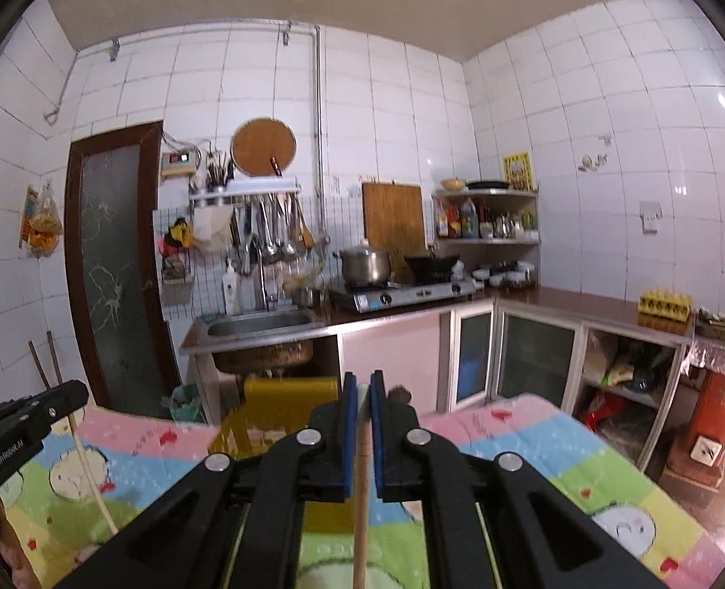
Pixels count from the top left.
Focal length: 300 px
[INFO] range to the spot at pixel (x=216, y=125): 132.3 cm.
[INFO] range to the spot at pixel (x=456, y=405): 152.2 cm.
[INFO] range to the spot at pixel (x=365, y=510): 9.9 cm.
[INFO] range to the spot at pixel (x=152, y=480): 28.8 cm.
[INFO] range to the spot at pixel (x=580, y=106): 120.5 cm.
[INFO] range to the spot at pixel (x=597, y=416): 104.0 cm.
